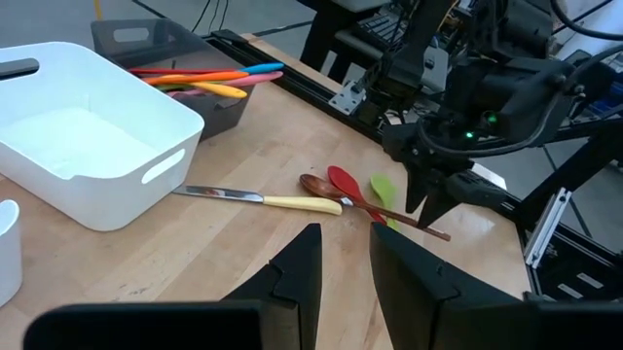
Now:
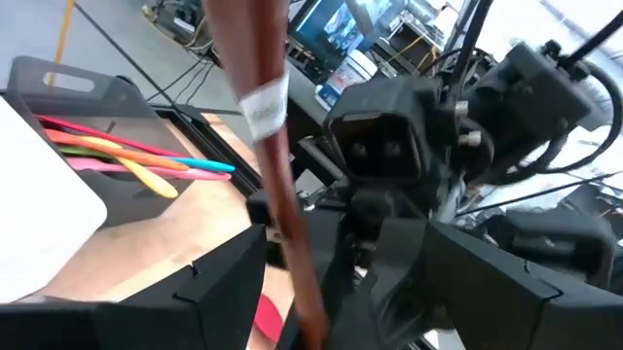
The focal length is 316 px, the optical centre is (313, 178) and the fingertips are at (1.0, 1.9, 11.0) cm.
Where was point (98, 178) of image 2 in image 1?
[187, 97]
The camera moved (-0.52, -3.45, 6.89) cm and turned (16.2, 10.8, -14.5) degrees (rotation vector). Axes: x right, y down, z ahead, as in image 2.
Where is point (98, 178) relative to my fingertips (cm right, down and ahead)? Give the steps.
Same point in image 1: (187, 97)
Lens distortion: small
With the camera's turn undone = (187, 97) rotated by (-16.2, -10.8, 14.5) degrees = (135, 147)
Disparity in x = 135 - 98 = 37 px
Pixels from centre = 135 - 313 = -178 px
Depth = (focal length * move right - pixels from centre * move ahead) / disparity = (316 * (-0.52) - (-178) * 6.89) / 37 = (-164.32 - (-1226.42)) / 37 = 1062.1 / 37 = 28.7 cm
Right of the camera ≈ -19.8 cm
Down from the camera ≈ 0.0 cm
Offset = (right, down, depth) - fingertips = (-19.8, 0.0, 28.7) - (1.0, 1.9, 11.0) = (-20.8, -1.9, 17.7) cm
Would the fingertips close on that exact spot? no
